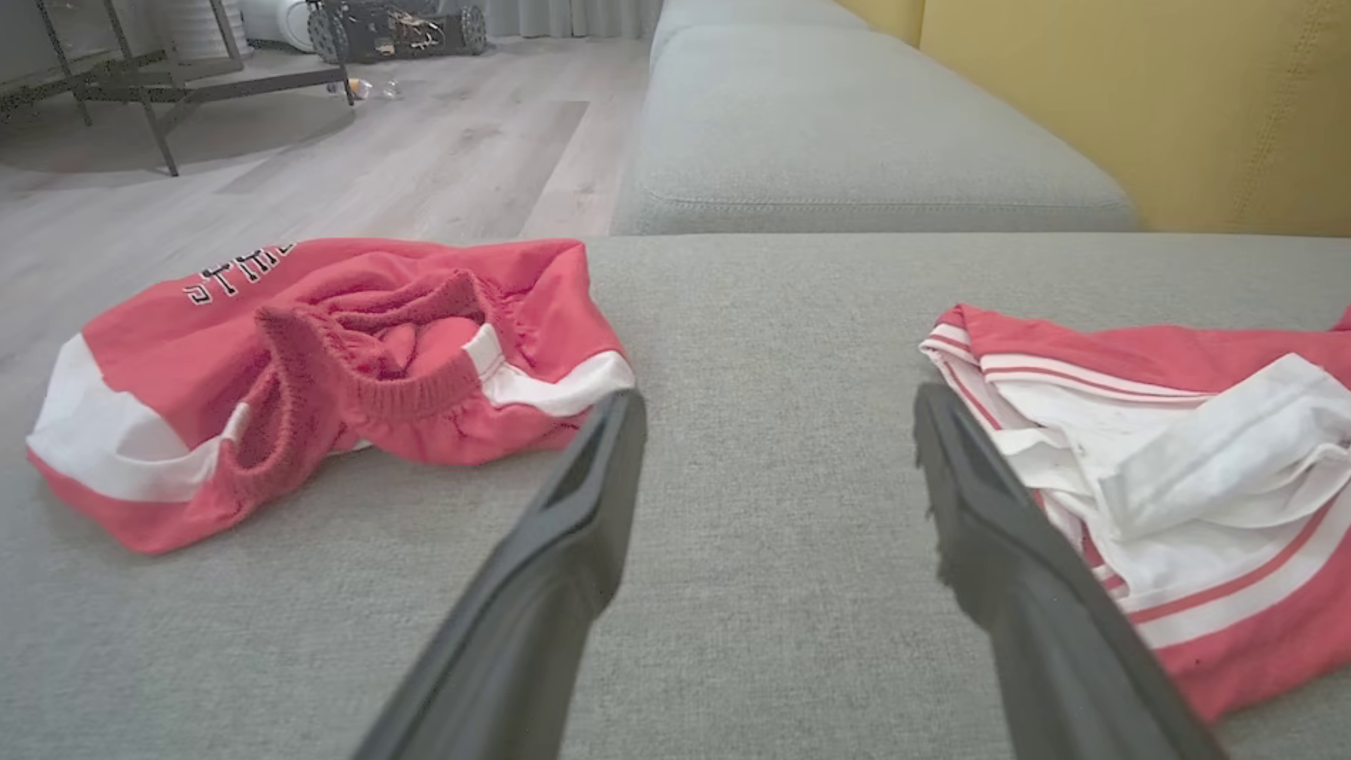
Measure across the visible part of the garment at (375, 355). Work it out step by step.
Physical span ~ 22.3 cm
Edges: (29, 449), (589, 298)
Apparent span = sqrt((589 - 29)**2 + (449 - 298)**2) = 580 px
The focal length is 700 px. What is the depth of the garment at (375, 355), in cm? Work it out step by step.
Depth = focal length * physical span / apparent span = 700 * 22.3 / 580 = 26.9 cm
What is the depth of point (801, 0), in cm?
205.3
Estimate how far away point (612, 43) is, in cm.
336.3
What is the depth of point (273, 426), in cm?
26.8
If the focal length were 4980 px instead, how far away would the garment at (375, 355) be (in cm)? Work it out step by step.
Depth = focal length * physical span / apparent span = 4980 * 22.3 / 580 = 191.5 cm
